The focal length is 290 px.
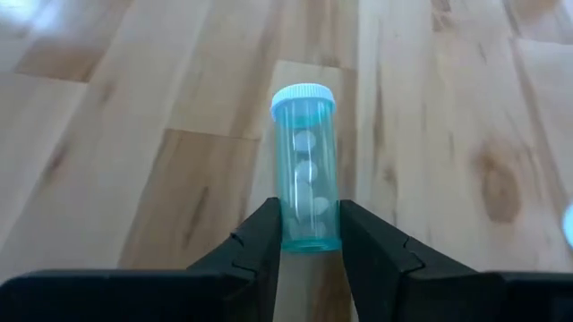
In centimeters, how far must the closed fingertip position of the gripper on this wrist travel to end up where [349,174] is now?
2.8

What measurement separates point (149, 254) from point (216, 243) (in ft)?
0.081

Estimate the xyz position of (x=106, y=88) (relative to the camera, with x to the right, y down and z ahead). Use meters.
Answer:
(-0.089, -0.037, 0.140)

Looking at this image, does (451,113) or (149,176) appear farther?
(451,113)

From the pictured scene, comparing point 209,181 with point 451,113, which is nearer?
point 209,181

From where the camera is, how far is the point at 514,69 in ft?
0.523

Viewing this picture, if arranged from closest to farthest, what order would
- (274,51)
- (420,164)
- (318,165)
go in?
(318,165) < (420,164) < (274,51)

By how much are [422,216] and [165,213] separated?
0.345 feet

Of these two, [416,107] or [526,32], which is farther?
[526,32]

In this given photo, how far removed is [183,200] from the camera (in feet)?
0.387

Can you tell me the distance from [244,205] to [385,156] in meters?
0.067

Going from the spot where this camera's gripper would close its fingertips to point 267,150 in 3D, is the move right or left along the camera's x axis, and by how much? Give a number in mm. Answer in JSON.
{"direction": "left", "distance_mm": 20}

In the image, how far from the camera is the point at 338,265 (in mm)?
111

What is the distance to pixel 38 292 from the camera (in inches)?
1.32

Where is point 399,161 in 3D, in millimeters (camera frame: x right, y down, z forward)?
(50, -1, 131)

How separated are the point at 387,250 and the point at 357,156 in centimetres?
6.8

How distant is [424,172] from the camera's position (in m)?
0.129

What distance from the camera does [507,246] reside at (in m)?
0.117

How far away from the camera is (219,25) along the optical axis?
16.2 centimetres

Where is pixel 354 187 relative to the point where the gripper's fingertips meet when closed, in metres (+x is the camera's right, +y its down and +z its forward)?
(0.018, -0.009, 0.015)

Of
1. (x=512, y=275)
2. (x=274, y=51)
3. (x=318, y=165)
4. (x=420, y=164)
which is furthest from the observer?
(x=274, y=51)

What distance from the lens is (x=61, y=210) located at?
114mm

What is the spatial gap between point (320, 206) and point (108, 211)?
83mm

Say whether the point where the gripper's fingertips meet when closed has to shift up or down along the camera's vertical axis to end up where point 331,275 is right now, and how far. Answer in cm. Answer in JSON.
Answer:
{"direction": "down", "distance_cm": 2.3}

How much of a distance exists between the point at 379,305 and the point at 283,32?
144 millimetres

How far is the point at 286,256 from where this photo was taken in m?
0.111

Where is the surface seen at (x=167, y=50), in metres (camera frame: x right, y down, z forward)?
(-0.064, -0.060, 0.152)
